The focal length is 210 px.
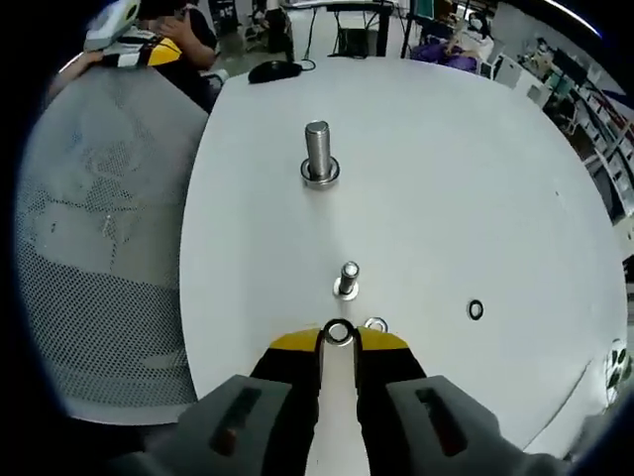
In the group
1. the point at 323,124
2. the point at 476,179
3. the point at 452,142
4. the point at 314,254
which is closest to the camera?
the point at 323,124

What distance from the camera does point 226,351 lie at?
144 millimetres

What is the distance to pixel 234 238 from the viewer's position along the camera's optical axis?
18.5cm

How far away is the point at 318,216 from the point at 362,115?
0.575 feet

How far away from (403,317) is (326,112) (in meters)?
0.274

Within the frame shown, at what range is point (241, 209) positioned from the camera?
7.78 inches

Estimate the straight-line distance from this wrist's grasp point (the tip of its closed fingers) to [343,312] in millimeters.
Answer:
31

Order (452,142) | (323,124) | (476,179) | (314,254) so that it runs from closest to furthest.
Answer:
(323,124) < (314,254) < (476,179) < (452,142)

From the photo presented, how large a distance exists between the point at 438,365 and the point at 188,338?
224mm

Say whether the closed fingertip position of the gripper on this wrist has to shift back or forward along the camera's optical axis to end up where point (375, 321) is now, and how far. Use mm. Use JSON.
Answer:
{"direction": "forward", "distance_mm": 26}

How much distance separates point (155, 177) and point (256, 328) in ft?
0.773

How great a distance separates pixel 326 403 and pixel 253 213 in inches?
7.24

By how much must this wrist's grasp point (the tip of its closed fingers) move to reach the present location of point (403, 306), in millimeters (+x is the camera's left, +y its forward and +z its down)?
(-50, 31, 2)

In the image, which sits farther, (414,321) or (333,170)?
(333,170)

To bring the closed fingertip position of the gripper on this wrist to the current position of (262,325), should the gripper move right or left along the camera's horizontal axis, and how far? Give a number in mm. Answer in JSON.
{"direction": "left", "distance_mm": 67}

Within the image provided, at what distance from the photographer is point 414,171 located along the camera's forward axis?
0.214 metres

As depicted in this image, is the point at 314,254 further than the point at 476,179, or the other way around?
the point at 476,179

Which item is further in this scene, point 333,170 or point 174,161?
point 174,161

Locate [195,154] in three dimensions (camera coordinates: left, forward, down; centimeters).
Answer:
(21.6, 26.7, -13.5)

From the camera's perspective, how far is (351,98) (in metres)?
0.279

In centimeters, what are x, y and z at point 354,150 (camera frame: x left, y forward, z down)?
(-2.8, 22.6, -10.1)

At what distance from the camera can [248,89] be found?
0.317m

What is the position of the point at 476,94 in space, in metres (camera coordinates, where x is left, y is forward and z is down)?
(-0.367, 0.329, -0.356)

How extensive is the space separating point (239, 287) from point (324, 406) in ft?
0.408

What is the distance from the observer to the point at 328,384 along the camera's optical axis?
0.135 meters

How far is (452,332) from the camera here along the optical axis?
0.480 feet

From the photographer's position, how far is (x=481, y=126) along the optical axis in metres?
0.264
